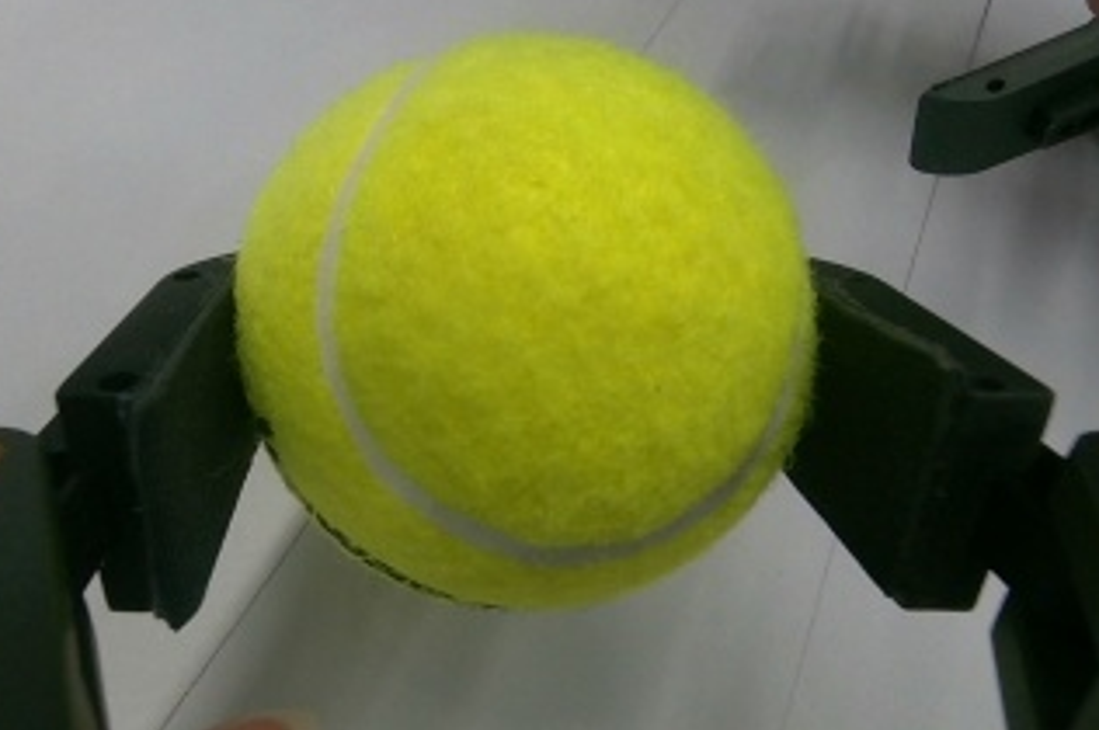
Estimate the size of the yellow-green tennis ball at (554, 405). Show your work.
Physical size ≈ 6.2 cm
Endpoints: (438, 56), (617, 594)
Apparent size = √((617 - 438)² + (594 - 56)²) = 567 px
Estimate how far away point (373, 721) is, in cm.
12.3
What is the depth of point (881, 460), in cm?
8.7
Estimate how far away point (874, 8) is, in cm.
26.5
